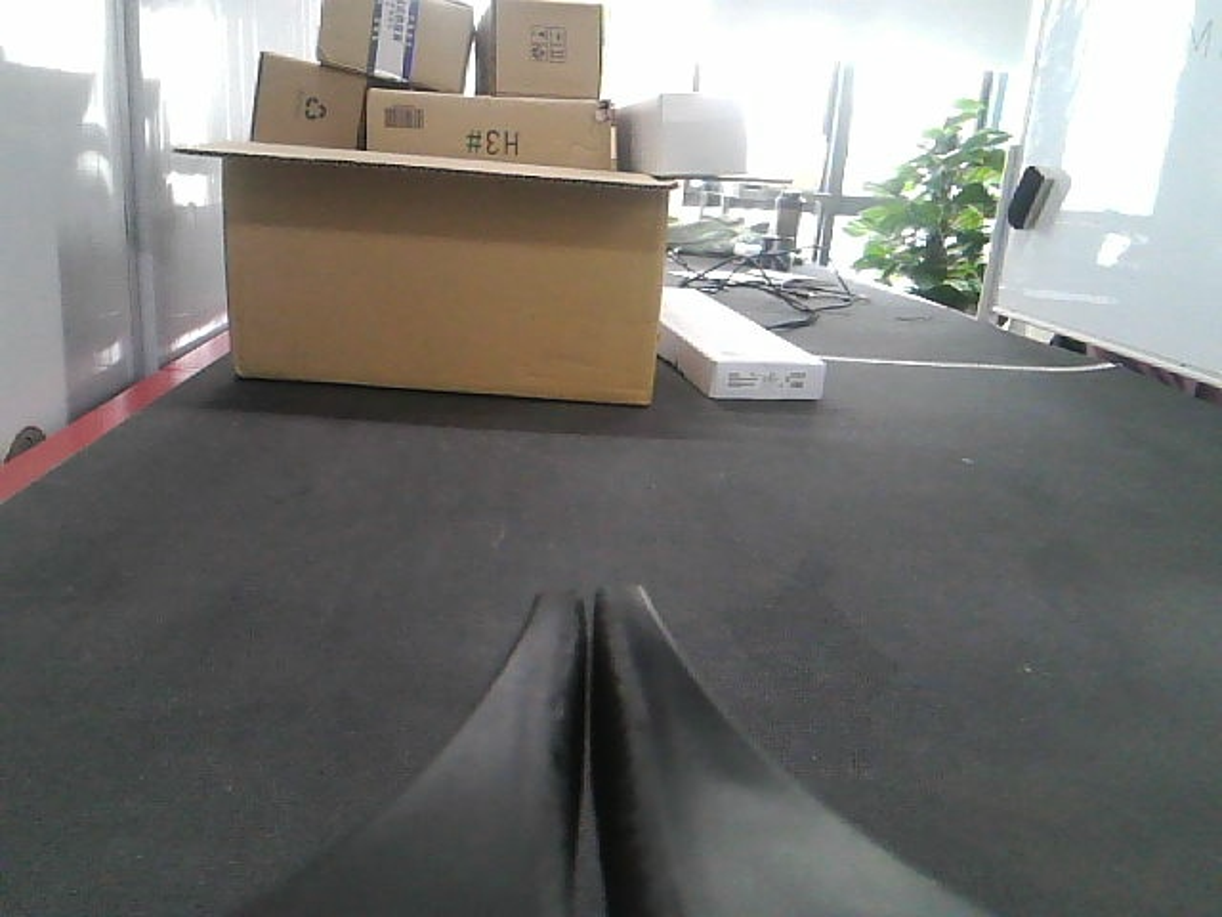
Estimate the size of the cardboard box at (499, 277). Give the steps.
Real size ≈ 43.5 cm
Opposite edges: (228, 258), (660, 289)
Size in pixels = √((660 - 228)² + (289 - 258)²) = 433 px
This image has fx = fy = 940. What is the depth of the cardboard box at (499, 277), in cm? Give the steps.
Depth = focal length · real size / size in pixels = 940 · 43.5 / 433 = 94.4 cm
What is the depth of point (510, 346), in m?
0.983
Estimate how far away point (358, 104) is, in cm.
96.1
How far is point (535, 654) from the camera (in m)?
0.098
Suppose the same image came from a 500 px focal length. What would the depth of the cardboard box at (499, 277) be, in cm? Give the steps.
Depth = focal length · real size / size in pixels = 500 · 43.5 / 433 = 50.2 cm
